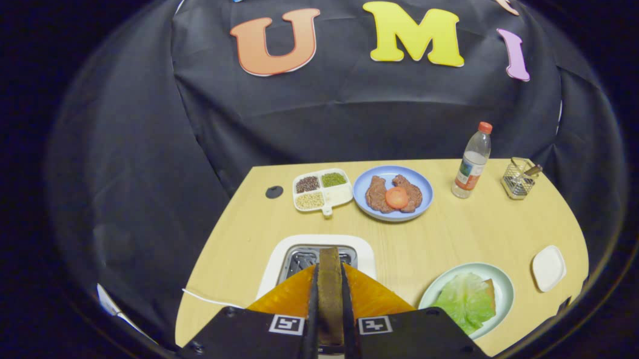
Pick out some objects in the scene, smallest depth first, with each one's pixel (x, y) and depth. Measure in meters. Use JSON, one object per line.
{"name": "clear plastic bottle", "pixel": [476, 153], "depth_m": 0.360}
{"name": "tomato slice", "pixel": [396, 197], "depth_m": 0.458}
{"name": "brown meat patty", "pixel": [414, 195], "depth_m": 0.467}
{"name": "brown meat patty", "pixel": [375, 194], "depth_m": 0.488}
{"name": "white divided tray", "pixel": [338, 195], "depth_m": 0.504}
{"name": "blue plate", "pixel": [388, 172], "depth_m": 0.560}

